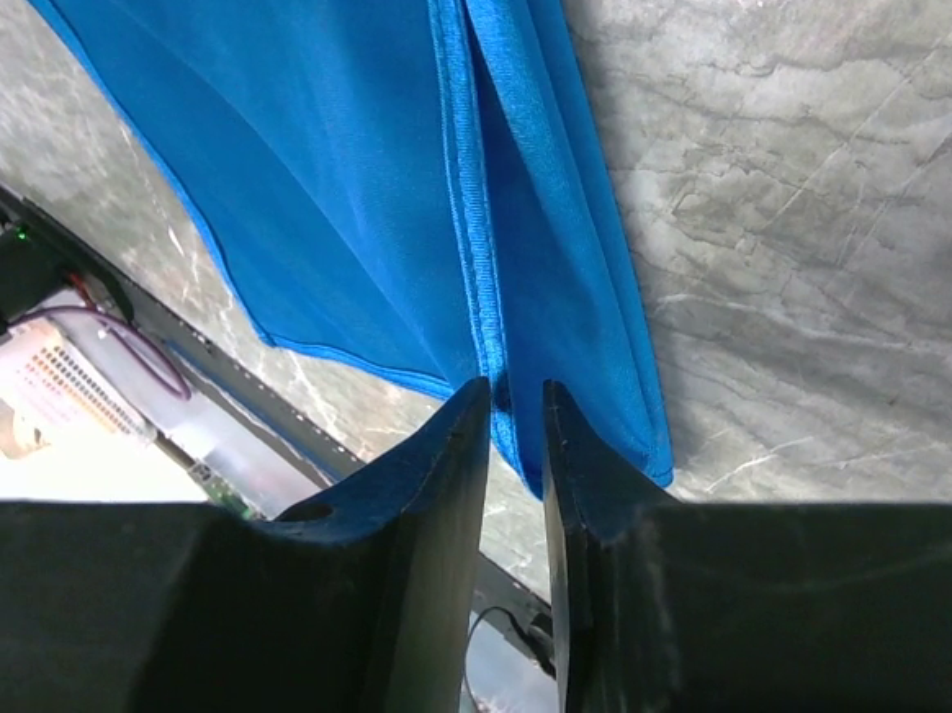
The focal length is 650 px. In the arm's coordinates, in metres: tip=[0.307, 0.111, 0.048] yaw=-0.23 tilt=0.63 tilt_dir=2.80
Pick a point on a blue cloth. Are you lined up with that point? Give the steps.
Blue cloth: pixel (357, 103)
Going straight down, the gripper lands at: (579, 326)
Offset right in the picture ≈ -0.074 m
Offset up in the picture ≈ 0.036 m
Picture right, in the arm's axes = (cos(yaw), sin(yaw)) = (cos(-0.23), sin(-0.23)) = (0.974, -0.228)
Picture up, in the arm's axes = (-sin(yaw), cos(yaw)) = (0.228, 0.974)
Move = offset right · picture right + offset up · picture up = -0.074 · (0.974, -0.228) + 0.036 · (0.228, 0.974) = (-0.064, 0.052) m
New position = tip + move = (0.307, 0.111) + (-0.064, 0.052) = (0.243, 0.163) m
Distance to move = √((-0.064)² + 0.052²) = 0.082 m
Lined up (within 0.02 m)? 0.082 ≥ 0.02, so no
